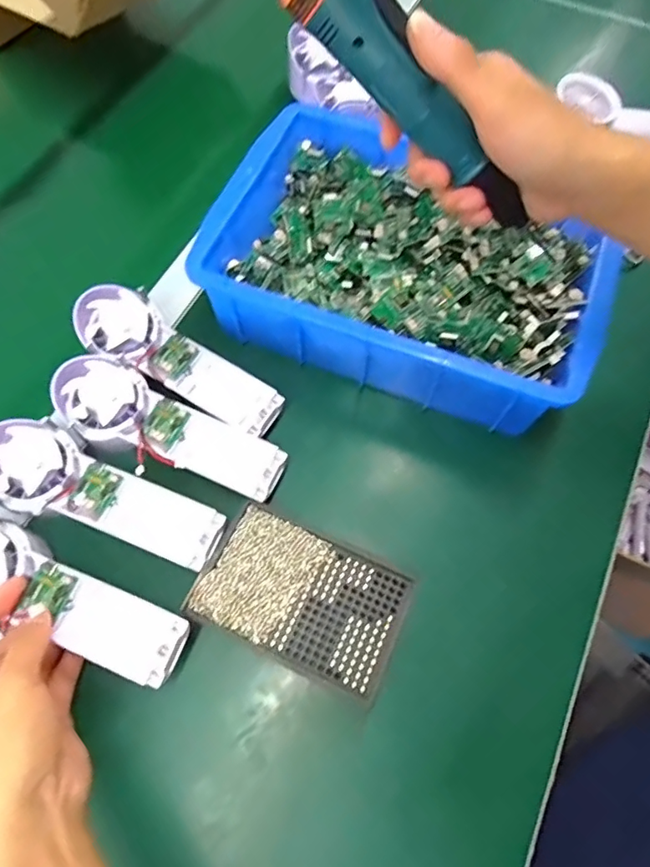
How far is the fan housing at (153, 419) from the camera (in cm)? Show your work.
Edge pixels: (54, 374), (273, 493)
Actual size ≈ 18.4 cm
Apparent size = √((273 − 54)² + (493 − 374)²) = 249 px
Focal length ≈ 520 px
Depth = focal length × actual size / apparent size = 520 × 18.4 / 249 = 38.4 cm
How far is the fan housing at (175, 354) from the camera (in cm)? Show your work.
Edge pixels: (76, 300), (282, 409)
Actual size ≈ 18.8 cm
Apparent size = √((282 − 76)² + (409 − 300)²) = 233 px
Depth = focal length × actual size / apparent size = 520 × 18.8 / 233 = 42.0 cm
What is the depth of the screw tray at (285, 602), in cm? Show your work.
Edge pixels: (213, 557), (395, 642)
Actual size ≈ 13.7 cm
Apparent size = √((395 − 213)² + (642 − 557)²) = 201 px
Depth = focal length × actual size / apparent size = 520 × 13.7 / 201 = 35.4 cm
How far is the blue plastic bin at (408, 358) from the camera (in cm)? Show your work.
Edge pixels: (216, 199), (605, 340)
Actual size ≈ 34.3 cm
Apparent size = √((605 − 216)² + (340 − 199)²) = 414 px
Depth = focal length × actual size / apparent size = 520 × 34.3 / 414 = 43.1 cm
